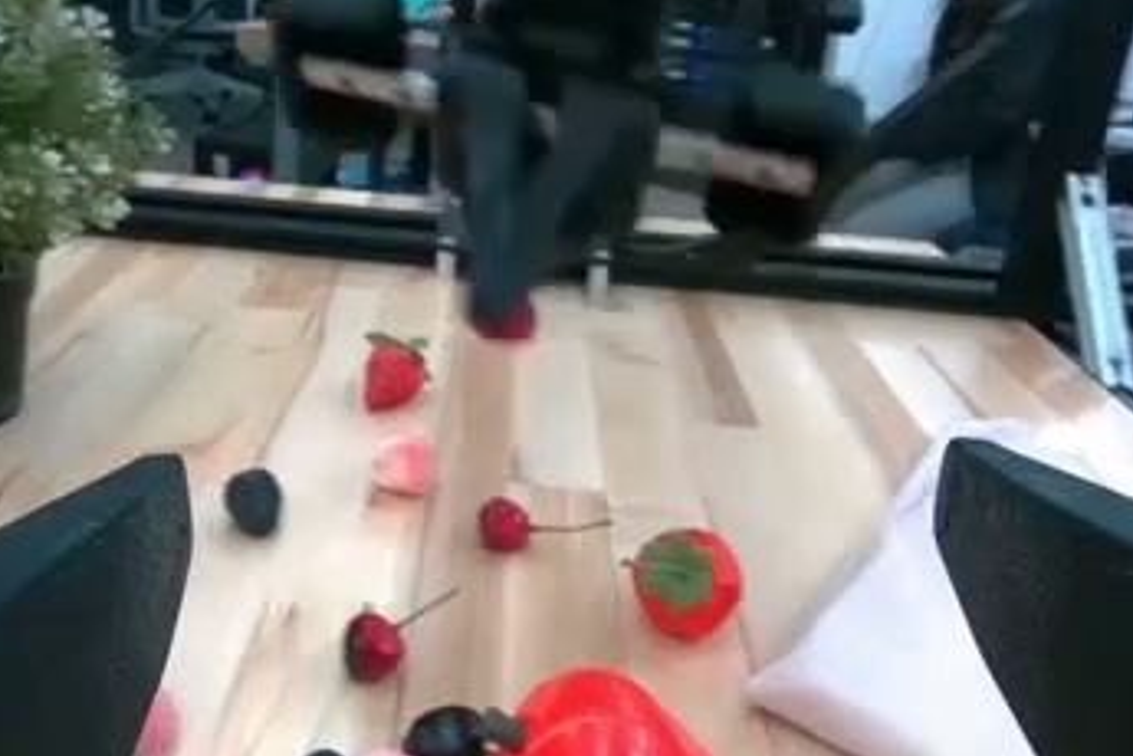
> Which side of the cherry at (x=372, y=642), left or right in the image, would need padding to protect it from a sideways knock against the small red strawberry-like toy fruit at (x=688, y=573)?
right
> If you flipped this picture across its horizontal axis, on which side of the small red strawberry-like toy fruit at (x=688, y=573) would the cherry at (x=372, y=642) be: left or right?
left
